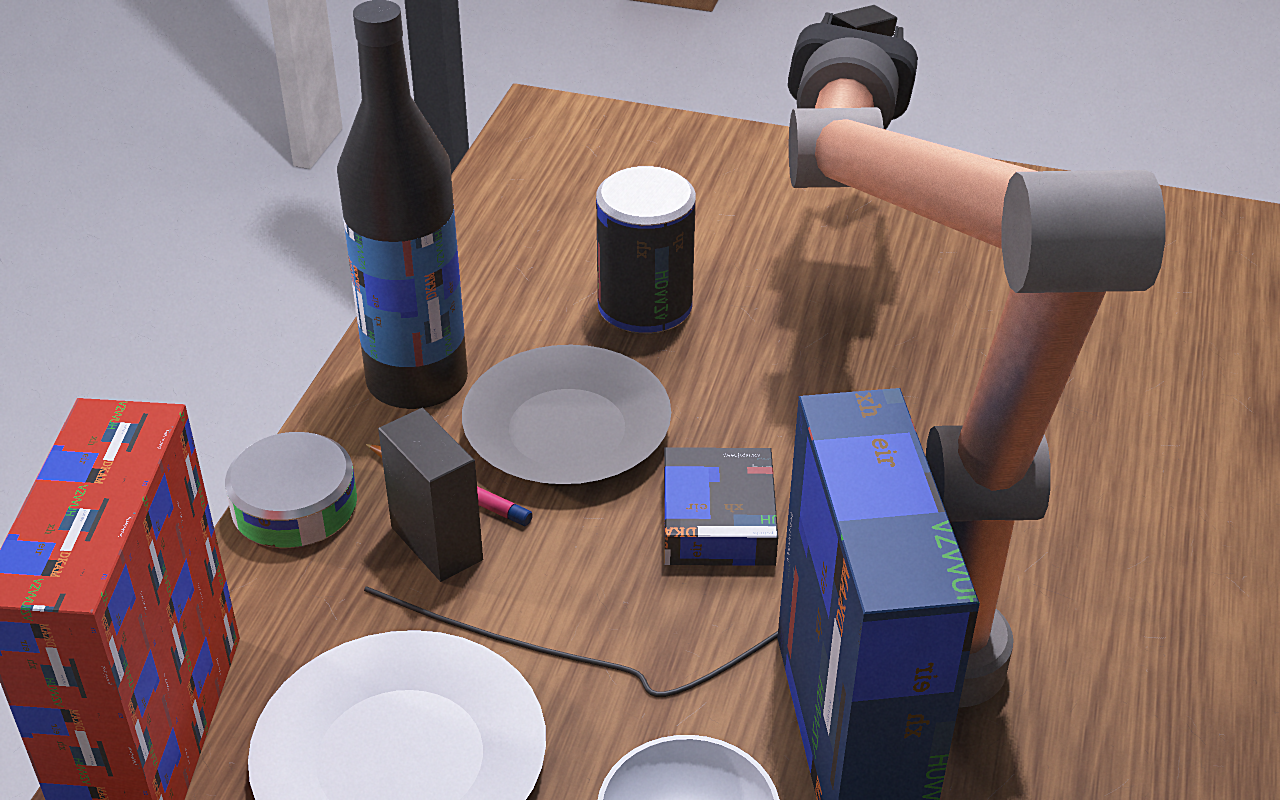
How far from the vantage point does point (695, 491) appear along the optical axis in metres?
1.124

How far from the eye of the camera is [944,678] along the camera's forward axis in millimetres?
851

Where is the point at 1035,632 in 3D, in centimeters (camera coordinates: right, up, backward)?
(25.2, -14.8, -107.0)

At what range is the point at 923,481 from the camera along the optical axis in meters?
0.878

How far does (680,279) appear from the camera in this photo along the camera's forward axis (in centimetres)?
126.8

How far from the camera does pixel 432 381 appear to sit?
3.988 feet

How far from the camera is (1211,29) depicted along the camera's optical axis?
3496mm

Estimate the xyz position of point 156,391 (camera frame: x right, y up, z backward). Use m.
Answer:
(-0.754, 0.013, -2.622)

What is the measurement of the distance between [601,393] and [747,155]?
13.70 inches

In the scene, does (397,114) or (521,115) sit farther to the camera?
(521,115)

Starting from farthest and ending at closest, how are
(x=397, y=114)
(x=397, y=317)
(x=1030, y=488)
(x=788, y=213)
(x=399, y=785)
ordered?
(x=788, y=213)
(x=397, y=317)
(x=397, y=114)
(x=399, y=785)
(x=1030, y=488)

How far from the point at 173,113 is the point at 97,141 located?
157 millimetres

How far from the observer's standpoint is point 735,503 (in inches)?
43.92

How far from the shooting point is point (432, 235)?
3.732ft

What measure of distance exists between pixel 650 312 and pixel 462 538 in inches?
10.73

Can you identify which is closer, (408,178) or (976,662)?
(976,662)

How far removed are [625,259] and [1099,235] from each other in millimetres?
564
